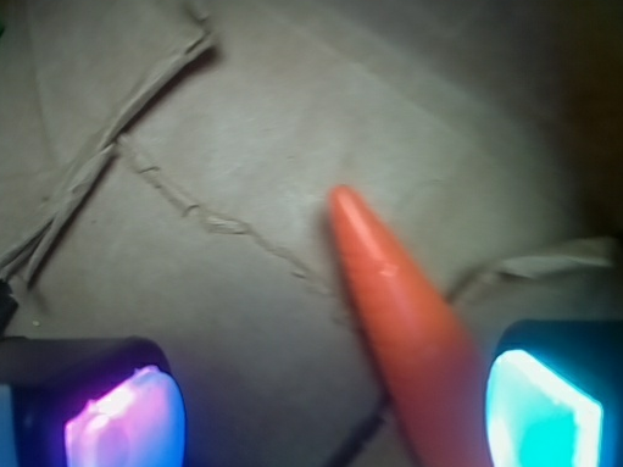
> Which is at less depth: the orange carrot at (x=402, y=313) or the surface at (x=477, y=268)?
The nearer one is the orange carrot at (x=402, y=313).
